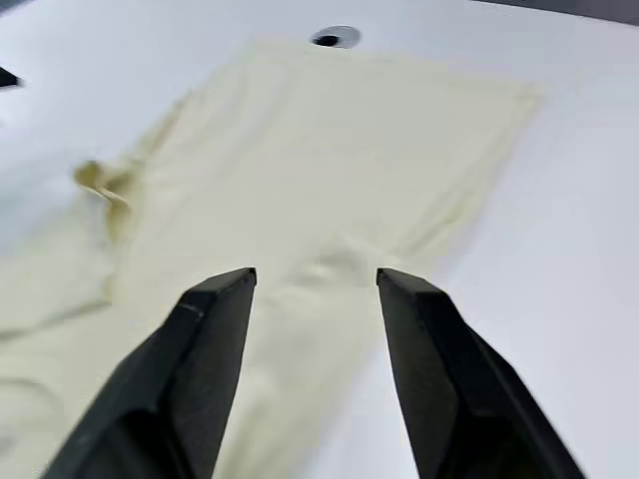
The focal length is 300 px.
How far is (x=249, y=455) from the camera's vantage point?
0.502 feet

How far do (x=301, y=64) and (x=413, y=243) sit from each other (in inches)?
9.80

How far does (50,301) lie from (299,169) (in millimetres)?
204

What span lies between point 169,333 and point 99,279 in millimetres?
201

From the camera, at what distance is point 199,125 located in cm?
29.1

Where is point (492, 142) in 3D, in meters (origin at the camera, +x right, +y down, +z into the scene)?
(0.139, -0.092, 0.243)

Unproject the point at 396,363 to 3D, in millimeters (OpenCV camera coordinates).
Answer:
(21, 29, 81)

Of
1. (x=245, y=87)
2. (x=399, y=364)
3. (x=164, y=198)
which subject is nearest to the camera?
(x=399, y=364)

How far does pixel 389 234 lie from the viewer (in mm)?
209

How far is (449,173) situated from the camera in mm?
231

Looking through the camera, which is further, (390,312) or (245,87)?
(245,87)

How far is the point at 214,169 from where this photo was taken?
260 mm

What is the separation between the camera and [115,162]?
277mm

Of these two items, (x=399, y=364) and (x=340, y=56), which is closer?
(x=399, y=364)

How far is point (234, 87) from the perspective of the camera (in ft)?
1.04

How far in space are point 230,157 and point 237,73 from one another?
0.432 feet

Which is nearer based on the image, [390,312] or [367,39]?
[390,312]

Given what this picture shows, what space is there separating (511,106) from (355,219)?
0.18 metres

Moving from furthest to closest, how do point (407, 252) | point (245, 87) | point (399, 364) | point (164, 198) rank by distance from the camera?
1. point (245, 87)
2. point (164, 198)
3. point (407, 252)
4. point (399, 364)

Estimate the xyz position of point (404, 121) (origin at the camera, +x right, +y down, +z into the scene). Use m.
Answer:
(0.075, -0.119, 0.266)

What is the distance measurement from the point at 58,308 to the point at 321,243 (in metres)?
0.19

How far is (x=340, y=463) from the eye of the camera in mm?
150

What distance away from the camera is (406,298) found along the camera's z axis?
0.07 metres
